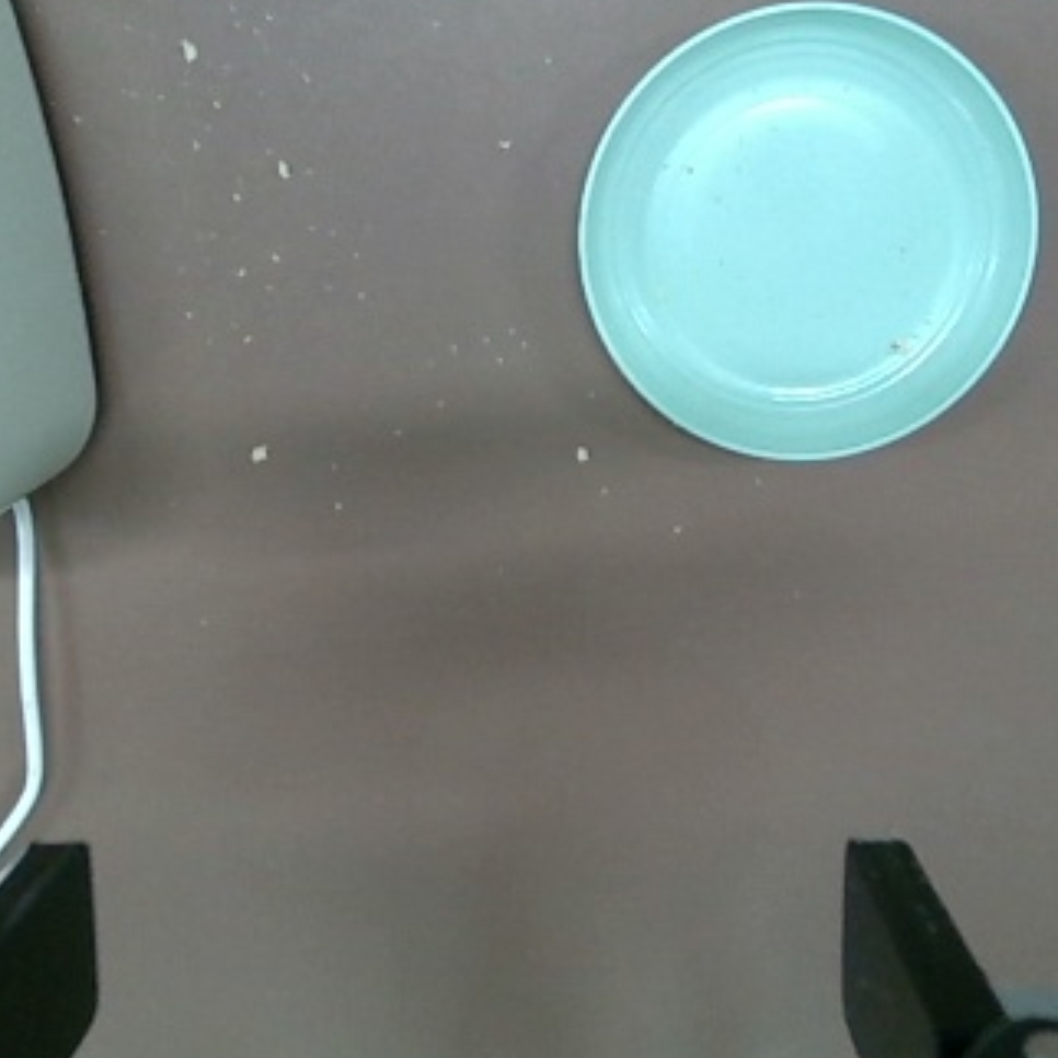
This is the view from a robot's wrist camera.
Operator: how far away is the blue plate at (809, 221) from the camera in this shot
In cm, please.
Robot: 56.7 cm
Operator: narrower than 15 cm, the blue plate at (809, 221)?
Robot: no
